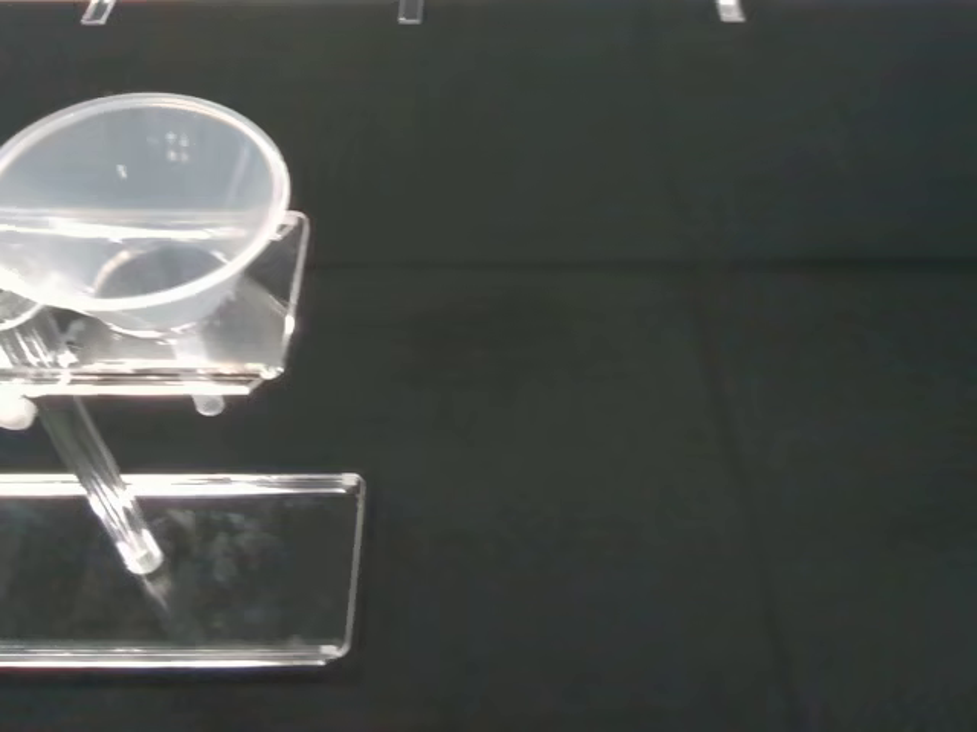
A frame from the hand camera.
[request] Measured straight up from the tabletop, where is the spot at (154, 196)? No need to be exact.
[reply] around 20 centimeters
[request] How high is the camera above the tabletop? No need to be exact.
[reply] around 40 centimeters
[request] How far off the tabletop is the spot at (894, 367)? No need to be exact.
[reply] around 0 centimeters
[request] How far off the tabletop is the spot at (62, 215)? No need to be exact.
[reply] around 20 centimeters
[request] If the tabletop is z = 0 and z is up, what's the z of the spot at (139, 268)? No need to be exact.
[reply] around 19 centimeters
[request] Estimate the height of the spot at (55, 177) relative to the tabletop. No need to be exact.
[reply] around 21 centimeters
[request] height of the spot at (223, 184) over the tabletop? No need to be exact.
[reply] around 21 centimeters
